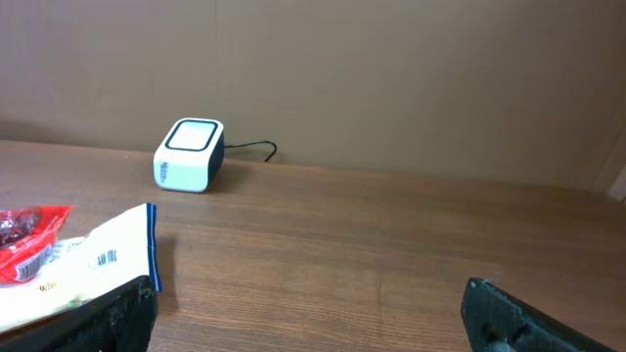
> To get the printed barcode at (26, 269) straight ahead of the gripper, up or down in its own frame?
In the gripper's own frame, pointing straight at the printed barcode at (26, 269) requires the gripper to move down.
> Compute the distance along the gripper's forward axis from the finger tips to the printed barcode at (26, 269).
Ignoring sideways offset, the printed barcode at (26, 269) is ahead of the fingertips along the tool axis by 14.4 centimeters.
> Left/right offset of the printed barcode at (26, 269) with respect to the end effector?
The side-to-side move that centers the gripper on the printed barcode at (26, 269) is 25.0 centimeters left.
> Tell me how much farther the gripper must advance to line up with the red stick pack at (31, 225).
The approach-axis offset between the TCP and the red stick pack at (31, 225) is 19.1 centimeters.
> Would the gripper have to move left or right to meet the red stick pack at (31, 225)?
Aligning the TCP with the red stick pack at (31, 225) requires a shift to the left.
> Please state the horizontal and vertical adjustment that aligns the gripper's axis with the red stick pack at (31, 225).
To line the gripper up with the red stick pack at (31, 225) in its own frame, it should move 27.9 centimeters left and 10.5 centimeters down.
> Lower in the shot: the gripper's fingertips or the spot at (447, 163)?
The gripper's fingertips are lower in the shot.
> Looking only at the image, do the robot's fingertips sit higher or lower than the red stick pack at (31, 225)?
The robot's fingertips are lower in the image.
